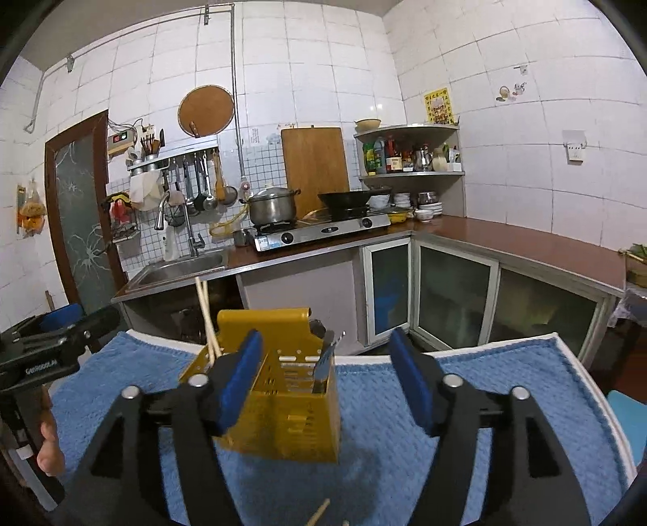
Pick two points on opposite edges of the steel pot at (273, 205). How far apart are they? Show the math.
Actual span ≈ 17.8 cm
Opposite edges: (269, 187), (273, 223)
Span in pixels = sqrt((273 - 269)^2 + (223 - 187)^2) = 36 px
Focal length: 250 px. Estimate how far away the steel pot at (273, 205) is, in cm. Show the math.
Depth = focal length * actual span / span in pixels = 250 * 17.8 / 36 = 123.6 cm
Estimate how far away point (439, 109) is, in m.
1.391
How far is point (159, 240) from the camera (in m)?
1.300
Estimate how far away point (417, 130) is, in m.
1.366
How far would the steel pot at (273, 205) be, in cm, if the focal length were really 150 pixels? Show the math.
Depth = focal length * actual span / span in pixels = 150 * 17.8 / 36 = 74.2 cm
